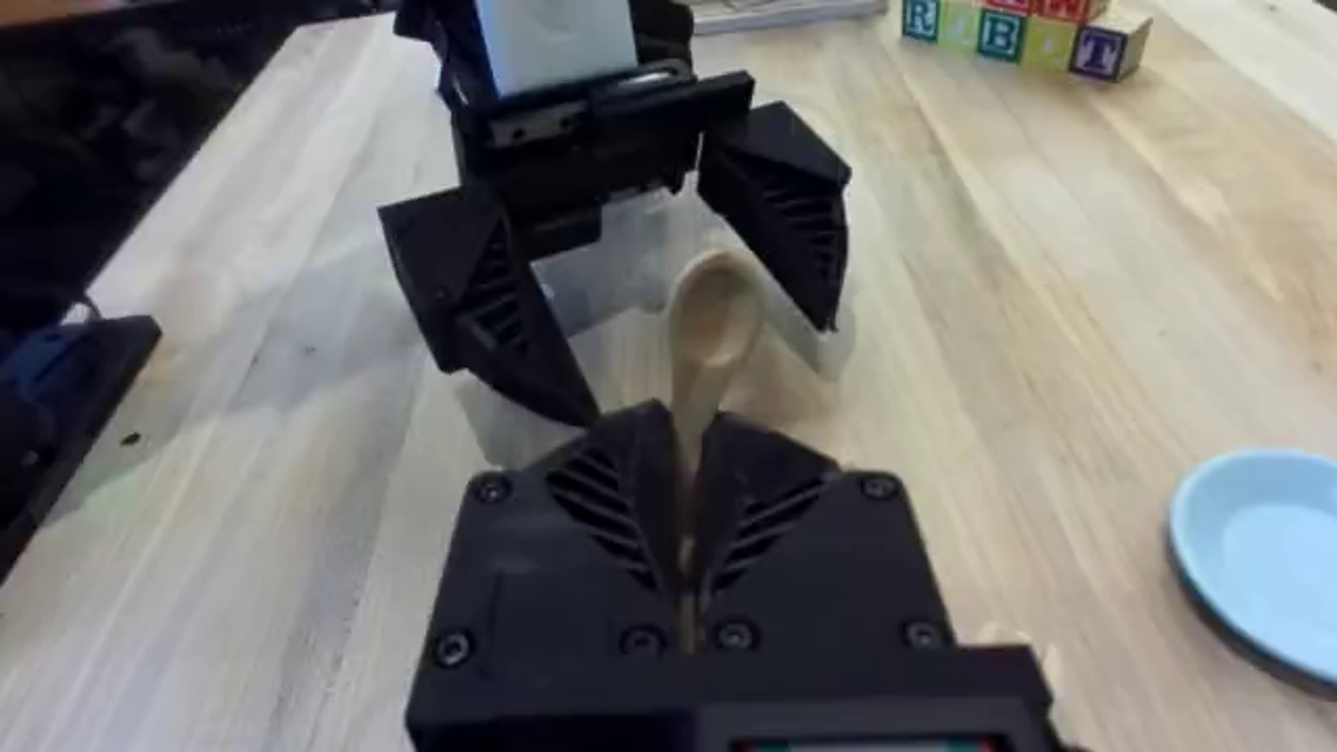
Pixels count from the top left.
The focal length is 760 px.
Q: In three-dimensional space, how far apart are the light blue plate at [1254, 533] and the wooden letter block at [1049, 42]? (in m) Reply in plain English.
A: I get 0.341m.
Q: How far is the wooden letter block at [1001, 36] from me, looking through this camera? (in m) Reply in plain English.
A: Estimated at 0.485m.
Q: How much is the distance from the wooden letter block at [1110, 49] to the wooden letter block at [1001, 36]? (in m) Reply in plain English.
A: Somewhere around 0.066m.
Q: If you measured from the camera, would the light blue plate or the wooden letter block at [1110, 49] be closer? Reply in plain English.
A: The light blue plate is closer to the camera.
